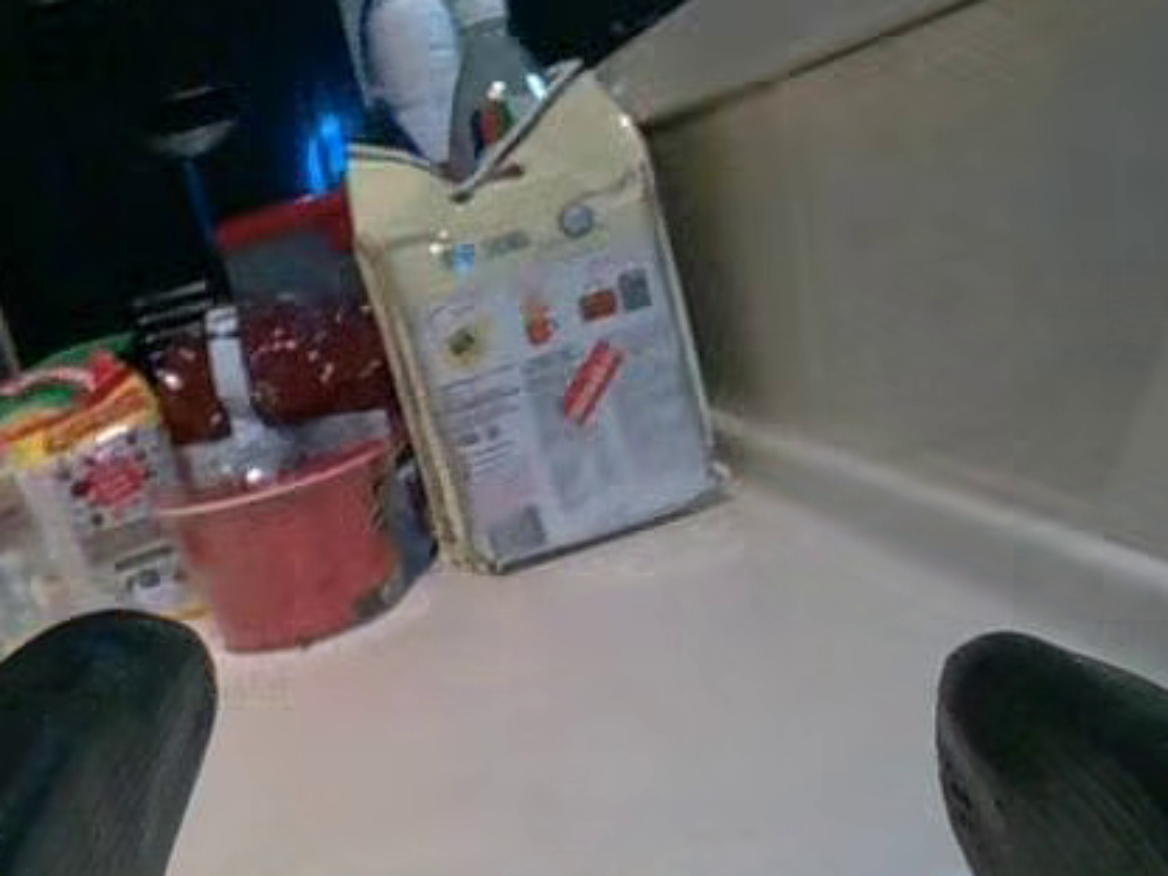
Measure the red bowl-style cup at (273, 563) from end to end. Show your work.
Real size ~ 9.9 cm
Endpoints: (197, 588), (390, 526)
Size in the image = sqrt((390 - 197)**2 + (588 - 526)**2) = 203 px
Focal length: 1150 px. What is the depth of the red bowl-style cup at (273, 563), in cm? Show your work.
Distance from the camera = focal length * real size / size in the image = 1150 * 9.9 / 203 = 56.1 cm
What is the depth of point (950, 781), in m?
0.101
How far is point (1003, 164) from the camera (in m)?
0.340
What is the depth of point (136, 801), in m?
0.083
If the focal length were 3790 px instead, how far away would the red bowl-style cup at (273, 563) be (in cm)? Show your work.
Distance from the camera = focal length * real size / size in the image = 3790 * 9.9 / 203 = 184.8 cm
